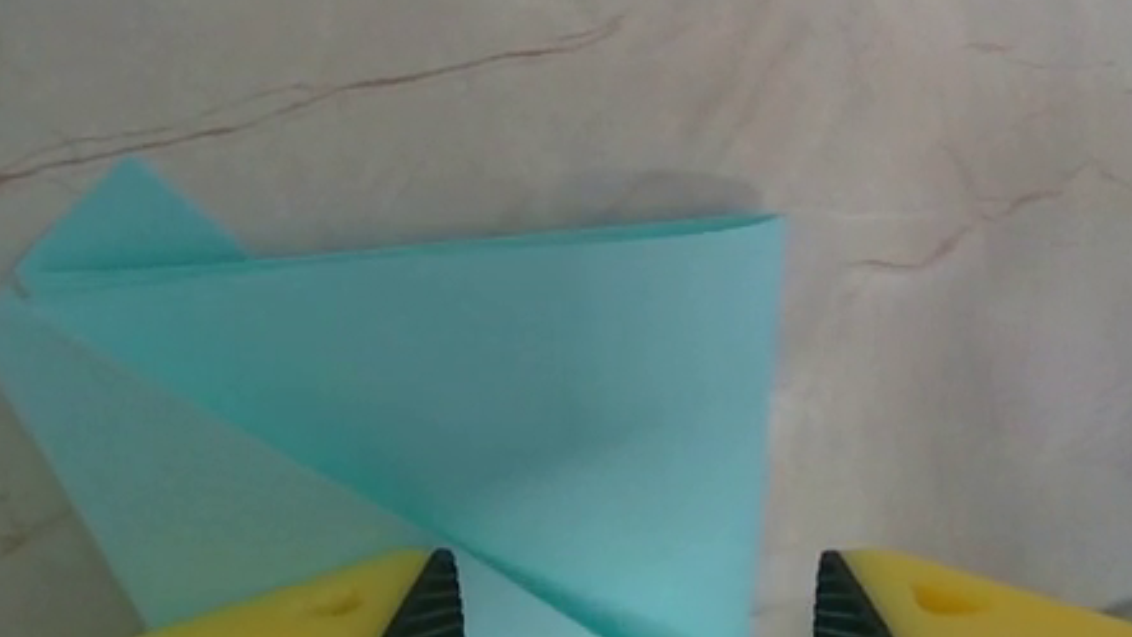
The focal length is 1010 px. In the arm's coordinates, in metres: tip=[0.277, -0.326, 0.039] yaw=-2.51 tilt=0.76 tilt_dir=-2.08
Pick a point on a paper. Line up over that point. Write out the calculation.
Paper: pixel (531, 403)
Where the gripper would land: (506, 523)
Offset right in the picture ≈ 0.004 m
Offset up in the picture ≈ 0.013 m
Picture right, in the arm's axes = (cos(yaw), sin(yaw)) = (cos(-2.51), sin(-2.51)) = (-0.807, -0.590)
Picture up, in the arm's axes = (-sin(yaw), cos(yaw)) = (0.590, -0.807)
Move = offset right × picture right + offset up × picture up = 0.004 × (-0.807, -0.590) + 0.013 × (0.590, -0.807) = (0.004, -0.013) m
New position = tip + move = (0.277, -0.326) + (0.004, -0.013) = (0.281, -0.339) m
Distance to move = √(0.004² + (-0.013)²) = 0.014 m
Lined up to begin with (within 0.02 m)? 0.014 < 0.02, so yes
